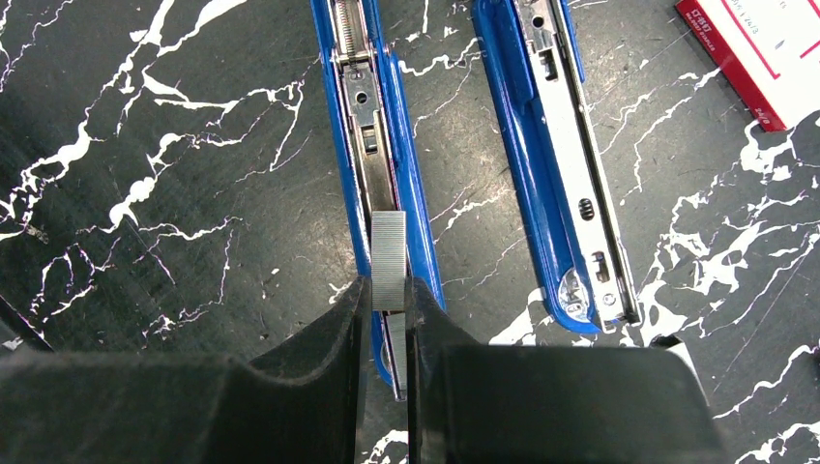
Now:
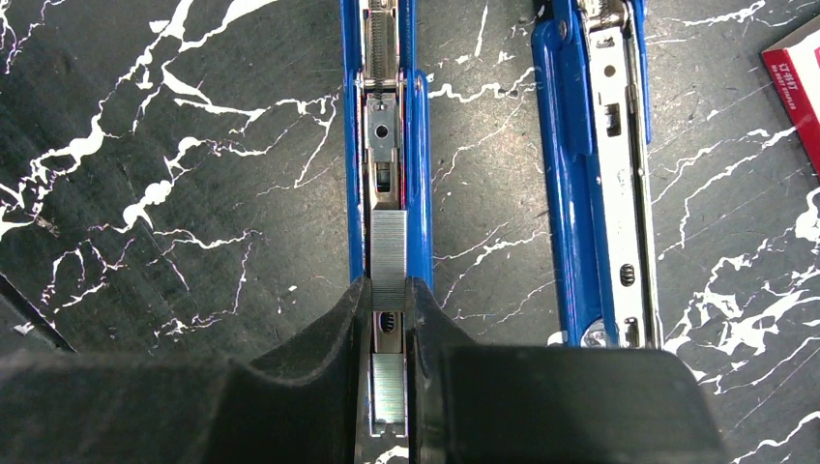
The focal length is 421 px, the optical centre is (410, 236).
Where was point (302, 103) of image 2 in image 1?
[271, 92]
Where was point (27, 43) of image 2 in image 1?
[19, 63]
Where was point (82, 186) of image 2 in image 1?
[70, 190]
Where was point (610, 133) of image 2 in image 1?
[549, 79]
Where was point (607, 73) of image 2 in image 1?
[536, 24]
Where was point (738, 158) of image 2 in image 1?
[675, 101]
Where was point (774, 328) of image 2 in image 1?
[742, 262]
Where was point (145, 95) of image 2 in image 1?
[127, 98]
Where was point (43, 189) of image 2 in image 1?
[32, 198]
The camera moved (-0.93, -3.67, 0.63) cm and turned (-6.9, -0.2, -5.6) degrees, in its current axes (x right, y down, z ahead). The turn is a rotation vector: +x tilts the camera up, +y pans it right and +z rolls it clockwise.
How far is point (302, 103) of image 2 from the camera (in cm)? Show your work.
Same point in image 1: (271, 92)
Lens distortion: small
With the camera's turn undone = (271, 92) rotated by (6.9, 0.2, 5.6) degrees = (283, 19)
Parallax in y = 19 - 103 = -84 px
Pixels from centre = 19 - 236 = -217 px
Depth = (focal length × move down - pixels from centre × move ahead) / parallax = (421 × (-3.67) - (-217) × 0.63) / (-84) = (-1545.07 - (-136.71)) / (-84) = -1408.36 / (-84) = 16.8 cm
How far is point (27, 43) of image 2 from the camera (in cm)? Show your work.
Same point in image 1: (19, 63)
Lens distortion: small
With the camera's turn undone = (19, 63) rotated by (6.9, 0.2, 5.6) degrees = (19, -40)
Parallax in y = -40 - 43 = -83 px
Pixels from centre = -40 - 236 = -276 px
Depth = (focal length × move down - pixels from centre × move ahead) / parallax = (421 × (-3.67) - (-276) × 0.63) / (-83) = (-1545.07 - (-173.88)) / (-83) = -1371.19 / (-83) = 16.5 cm
